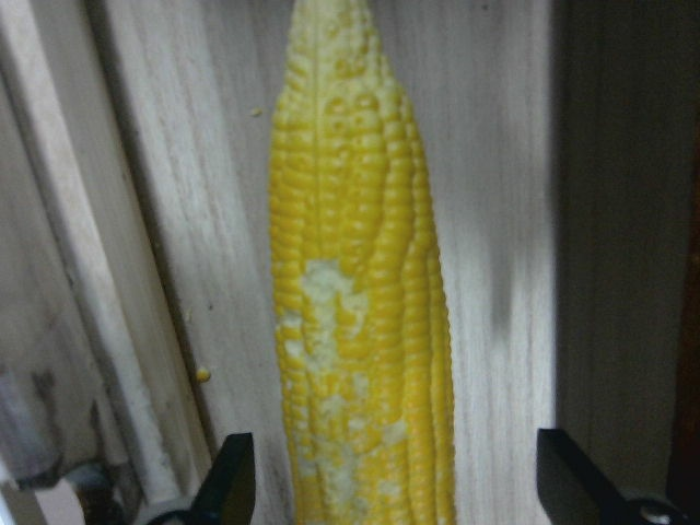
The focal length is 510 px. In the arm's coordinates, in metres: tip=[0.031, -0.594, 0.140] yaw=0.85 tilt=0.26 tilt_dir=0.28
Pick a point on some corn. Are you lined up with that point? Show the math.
Corn: at (363, 334)
Going straight down, the gripper lands at: (392, 446)
Error right in the picture ≈ -0.016 m
Error up in the picture ≈ 0.051 m
Picture right, in the arm's axes = (cos(yaw), sin(yaw)) = (cos(0.85), sin(0.85)) = (0.660, 0.751)
Picture up, in the arm's axes = (-sin(yaw), cos(yaw)) = (-0.751, 0.660)
Move = error right × picture right + error up × picture up = -0.016 × (0.660, 0.751) + 0.051 × (-0.751, 0.660) = (-0.049, 0.022) m
Target = tip + move = (0.031, -0.594) + (-0.049, 0.022) = (-0.018, -0.572) m
Distance to move = √((-0.049)² + 0.022²) = 0.054 m
Lined up (within 0.02 m)? 0.054 ≥ 0.02, so no
